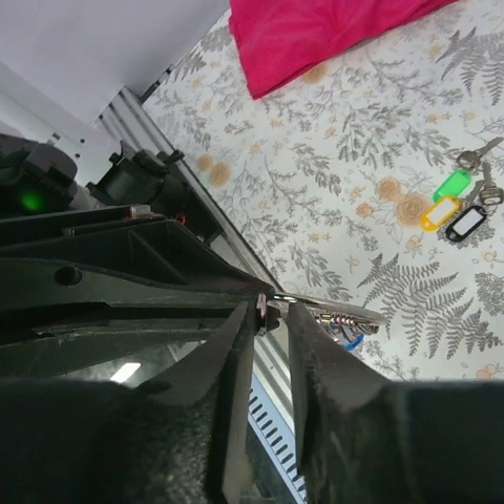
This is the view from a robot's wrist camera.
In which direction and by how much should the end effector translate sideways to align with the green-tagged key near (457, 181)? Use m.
right: 0.206 m
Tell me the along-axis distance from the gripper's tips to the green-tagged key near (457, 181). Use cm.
28.0 cm
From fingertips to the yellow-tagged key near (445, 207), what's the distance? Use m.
0.370 m
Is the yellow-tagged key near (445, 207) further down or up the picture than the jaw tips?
up
